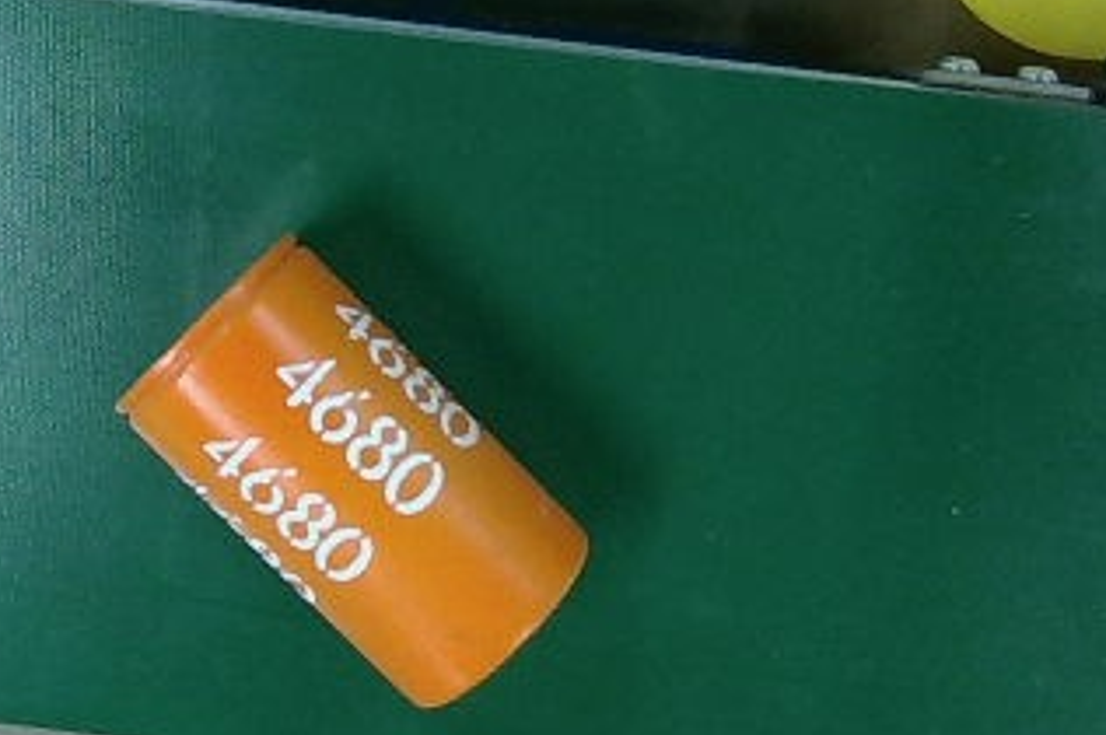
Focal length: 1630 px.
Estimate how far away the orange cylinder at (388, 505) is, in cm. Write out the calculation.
True span ≈ 8.2 cm
Edge pixels: (202, 320), (524, 641)
Apparent span = √((524 - 202)² + (641 - 320)²) = 455 px
Distance = focal length × true span / apparent span = 1630 × 8.2 / 455 = 29.4 cm
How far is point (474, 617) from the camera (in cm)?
29.1
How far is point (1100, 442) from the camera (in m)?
0.314
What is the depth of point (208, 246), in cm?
31.2
